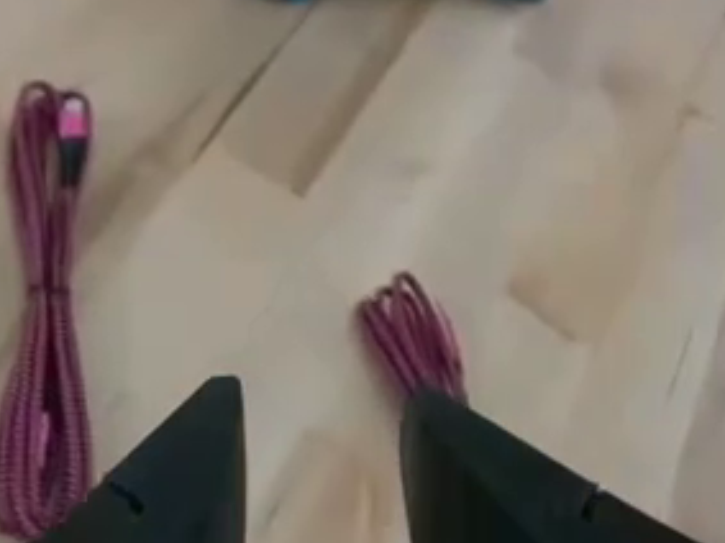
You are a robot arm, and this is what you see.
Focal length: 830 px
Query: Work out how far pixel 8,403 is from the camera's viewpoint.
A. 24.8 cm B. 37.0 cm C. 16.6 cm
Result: A. 24.8 cm
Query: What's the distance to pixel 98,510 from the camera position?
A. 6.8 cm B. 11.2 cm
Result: A. 6.8 cm
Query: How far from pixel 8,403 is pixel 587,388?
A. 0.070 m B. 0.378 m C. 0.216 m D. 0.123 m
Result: C. 0.216 m
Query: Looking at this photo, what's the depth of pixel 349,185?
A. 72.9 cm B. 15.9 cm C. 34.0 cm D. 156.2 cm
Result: C. 34.0 cm
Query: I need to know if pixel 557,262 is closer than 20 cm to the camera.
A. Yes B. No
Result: B. No
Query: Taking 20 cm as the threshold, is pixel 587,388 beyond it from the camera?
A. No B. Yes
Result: B. Yes
